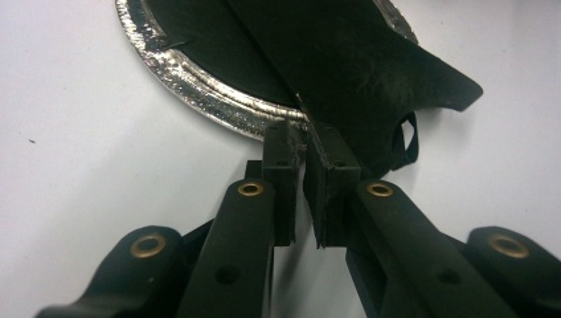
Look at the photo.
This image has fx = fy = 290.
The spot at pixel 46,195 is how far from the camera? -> Roughly 10.0 centimeters.
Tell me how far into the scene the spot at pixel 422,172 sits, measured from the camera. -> I'd estimate 11.5 centimeters.
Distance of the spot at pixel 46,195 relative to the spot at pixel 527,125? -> About 20.1 centimeters.
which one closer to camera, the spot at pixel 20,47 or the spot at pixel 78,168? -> The nearer one is the spot at pixel 78,168.
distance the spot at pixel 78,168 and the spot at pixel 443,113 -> approx 15.4 centimeters
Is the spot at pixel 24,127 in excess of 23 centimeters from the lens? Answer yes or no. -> no
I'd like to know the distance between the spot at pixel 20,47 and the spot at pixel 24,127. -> About 4.5 centimeters apart.
